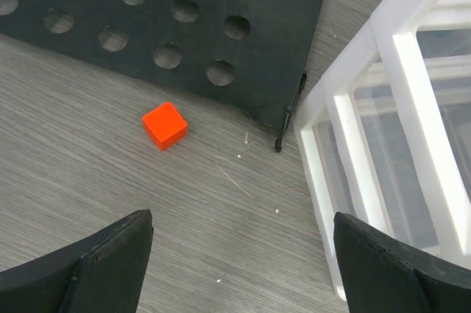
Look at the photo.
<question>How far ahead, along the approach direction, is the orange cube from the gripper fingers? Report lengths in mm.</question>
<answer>116</answer>
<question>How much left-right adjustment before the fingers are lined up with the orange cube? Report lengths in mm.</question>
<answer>60 to the left</answer>
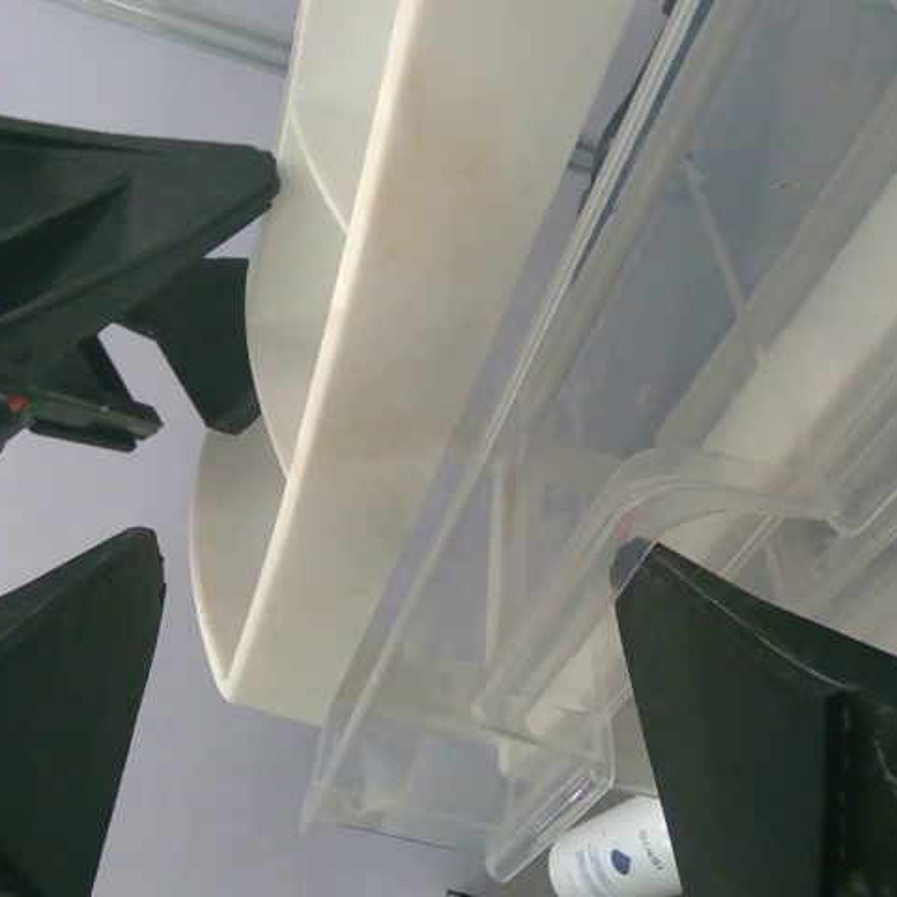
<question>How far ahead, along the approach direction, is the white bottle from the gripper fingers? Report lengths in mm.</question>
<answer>13</answer>
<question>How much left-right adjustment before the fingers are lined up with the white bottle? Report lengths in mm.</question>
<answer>100 to the right</answer>
